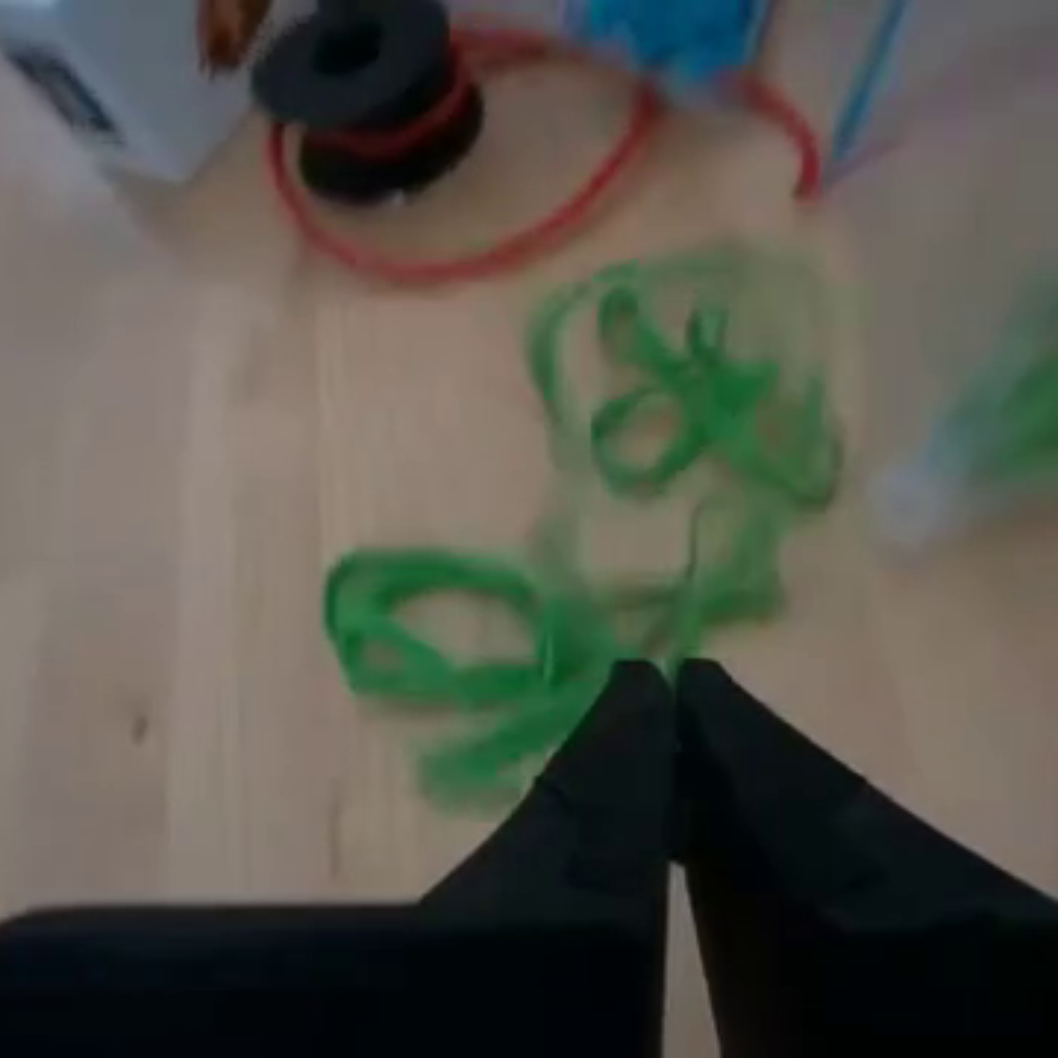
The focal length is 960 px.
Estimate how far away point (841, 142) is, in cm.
27.2
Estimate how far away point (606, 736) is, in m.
0.08
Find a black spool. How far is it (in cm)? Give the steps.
Location: (360, 72)
Edge pixels: (304, 135), (453, 52)
Apparent size = √((453 - 304)² + (135 - 52)²) = 171 px
True size ≈ 5.2 cm
Depth = focal length · true size / apparent size = 960 · 5.2 / 171 = 29.2 cm
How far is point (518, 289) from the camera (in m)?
0.28
